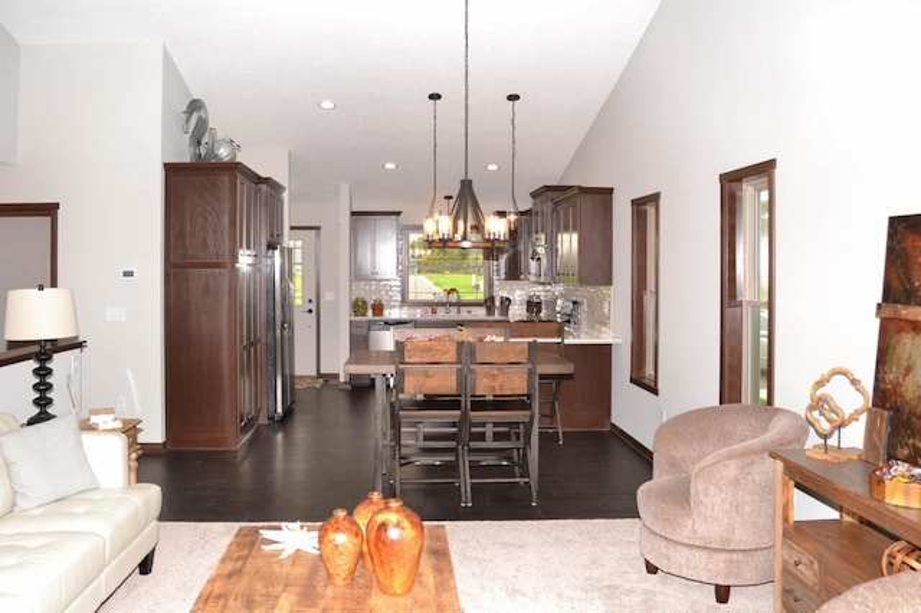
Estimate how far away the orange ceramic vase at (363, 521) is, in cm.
268.2
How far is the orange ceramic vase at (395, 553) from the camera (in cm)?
237.7
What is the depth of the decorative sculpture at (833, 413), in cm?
308.4
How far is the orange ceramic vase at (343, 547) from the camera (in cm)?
243.6
